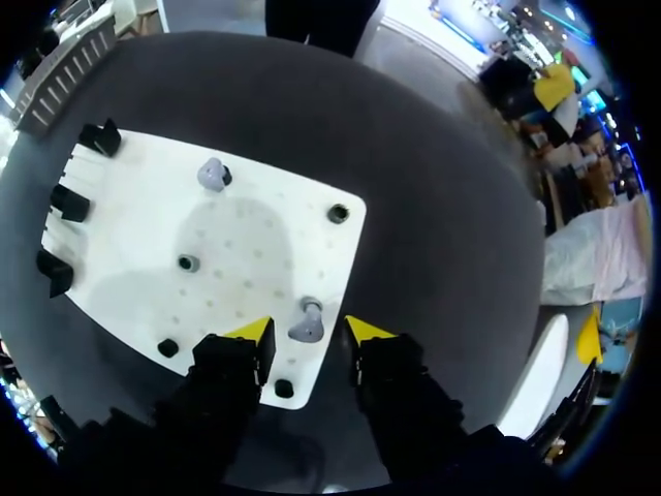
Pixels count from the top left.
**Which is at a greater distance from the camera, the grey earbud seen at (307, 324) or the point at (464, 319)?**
the point at (464, 319)

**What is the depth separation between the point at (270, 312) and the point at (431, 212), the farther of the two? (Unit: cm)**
roughly 4.1 centimetres

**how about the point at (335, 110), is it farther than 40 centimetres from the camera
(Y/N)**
N

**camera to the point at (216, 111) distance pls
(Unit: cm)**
roughly 14.3 centimetres

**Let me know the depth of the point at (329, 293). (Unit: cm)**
roughly 13.5 centimetres

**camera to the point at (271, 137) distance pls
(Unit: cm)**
roughly 14.9 centimetres

